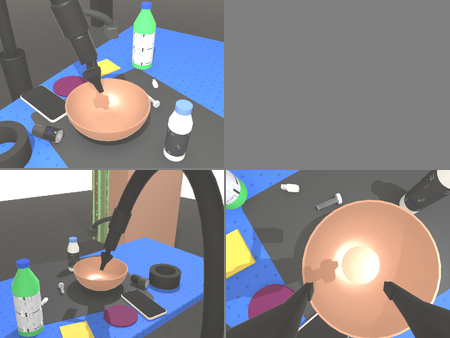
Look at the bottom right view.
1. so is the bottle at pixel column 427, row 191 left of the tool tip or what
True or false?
False.
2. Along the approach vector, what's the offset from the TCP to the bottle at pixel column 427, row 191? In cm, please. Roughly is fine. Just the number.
8
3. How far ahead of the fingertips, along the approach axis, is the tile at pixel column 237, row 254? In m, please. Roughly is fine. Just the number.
0.10
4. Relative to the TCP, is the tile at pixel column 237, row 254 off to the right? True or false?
False.
